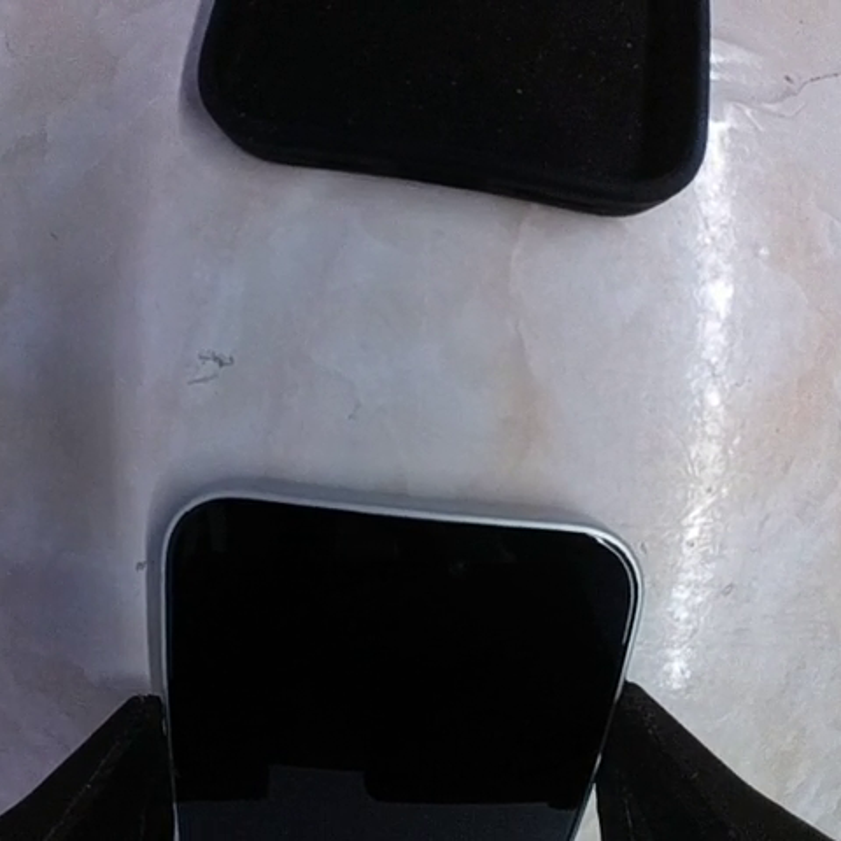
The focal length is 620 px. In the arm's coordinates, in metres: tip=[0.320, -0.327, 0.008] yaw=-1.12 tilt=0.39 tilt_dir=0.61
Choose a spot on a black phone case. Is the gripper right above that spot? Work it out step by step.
Black phone case: pixel (568, 104)
Spot straight below the gripper: (381, 727)
Gap right in the image ≈ 0.031 m
Gap up in the image ≈ 0.099 m
Image right, in the arm's axes = (cos(yaw), sin(yaw)) = (cos(-1.12), sin(-1.12)) = (0.436, -0.900)
Image up, in the arm's axes = (-sin(yaw), cos(yaw)) = (0.900, 0.436)
Move = gap right · image right + gap up · image up = 0.031 · (0.436, -0.900) + 0.099 · (0.900, 0.436) = (0.103, 0.015) m
Goal = tip + move = (0.320, -0.327) + (0.103, 0.015) = (0.423, -0.312) m
Distance to move = √(0.103² + 0.015²) = 0.104 m
Lined up (within 0.02 m)? 0.104 ≥ 0.02, so no
